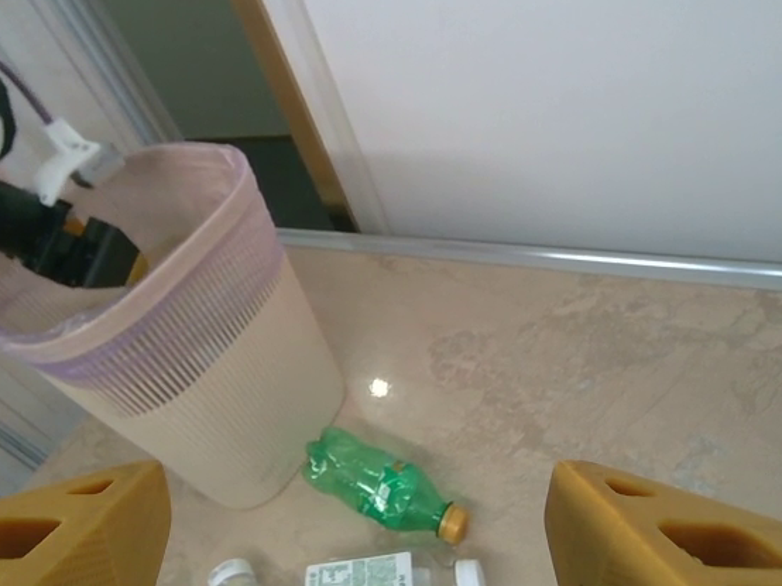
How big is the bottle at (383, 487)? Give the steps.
True size ≈ 16.3 cm
Endpoints: (307, 449), (466, 529)
Apparent size = √((466 - 307)² + (529 - 449)²) = 178 px
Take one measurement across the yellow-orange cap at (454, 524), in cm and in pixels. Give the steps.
True size ≈ 3.0 cm
Endpoints: (446, 541), (462, 509)
Apparent size = √((462 - 446)² + (541 - 509)²) = 36 px
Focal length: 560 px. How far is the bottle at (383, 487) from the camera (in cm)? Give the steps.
Distance from the camera = focal length × true size / apparent size = 560 × 16.3 / 178 = 51.3 cm
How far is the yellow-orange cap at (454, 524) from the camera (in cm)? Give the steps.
Distance from the camera = focal length × true size / apparent size = 560 × 3.0 / 36 = 46.7 cm
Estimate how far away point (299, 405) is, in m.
0.559
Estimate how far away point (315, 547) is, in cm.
52.8
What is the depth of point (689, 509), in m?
0.073
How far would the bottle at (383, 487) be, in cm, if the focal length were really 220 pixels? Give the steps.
Distance from the camera = focal length × true size / apparent size = 220 × 16.3 / 178 = 20.1 cm
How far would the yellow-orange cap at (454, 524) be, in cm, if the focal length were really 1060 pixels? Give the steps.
Distance from the camera = focal length × true size / apparent size = 1060 × 3.0 / 36 = 88.3 cm
